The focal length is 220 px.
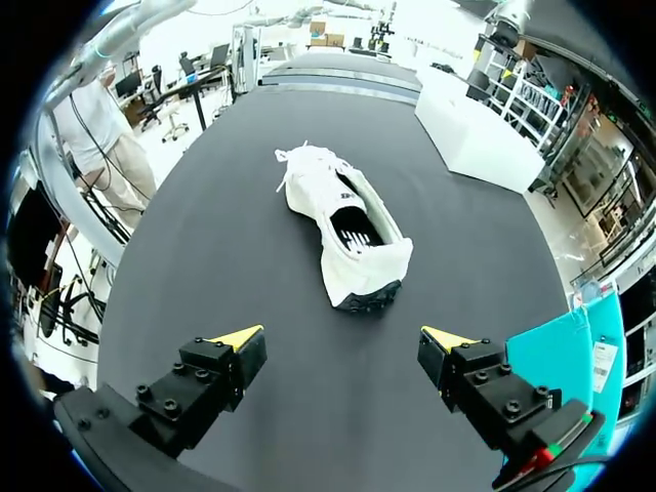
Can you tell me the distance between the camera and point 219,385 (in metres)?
0.059

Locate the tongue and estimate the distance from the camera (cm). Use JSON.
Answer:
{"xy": [334, 196], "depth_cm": 23.3}

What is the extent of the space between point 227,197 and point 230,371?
1.115 ft

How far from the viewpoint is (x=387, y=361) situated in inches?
9.04

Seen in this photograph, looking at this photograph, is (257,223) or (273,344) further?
(257,223)

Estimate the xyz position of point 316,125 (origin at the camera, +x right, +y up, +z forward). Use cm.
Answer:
(-7.1, 33.4, 49.4)

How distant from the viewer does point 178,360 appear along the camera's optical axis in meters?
0.189

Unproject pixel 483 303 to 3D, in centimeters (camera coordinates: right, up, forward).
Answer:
(22.1, -8.1, 28.2)

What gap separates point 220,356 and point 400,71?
203.2 centimetres

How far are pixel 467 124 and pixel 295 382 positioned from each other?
1.822ft

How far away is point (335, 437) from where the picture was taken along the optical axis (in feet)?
0.573

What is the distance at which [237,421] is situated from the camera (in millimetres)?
167

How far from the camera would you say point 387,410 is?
0.197 meters

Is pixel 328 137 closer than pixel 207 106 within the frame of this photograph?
Yes

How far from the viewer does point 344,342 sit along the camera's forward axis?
0.777 feet

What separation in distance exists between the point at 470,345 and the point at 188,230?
0.387 m

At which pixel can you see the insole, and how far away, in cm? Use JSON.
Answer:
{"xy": [357, 232], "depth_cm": 26.8}

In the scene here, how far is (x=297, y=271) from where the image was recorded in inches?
10.96

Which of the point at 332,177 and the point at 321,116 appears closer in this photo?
the point at 332,177
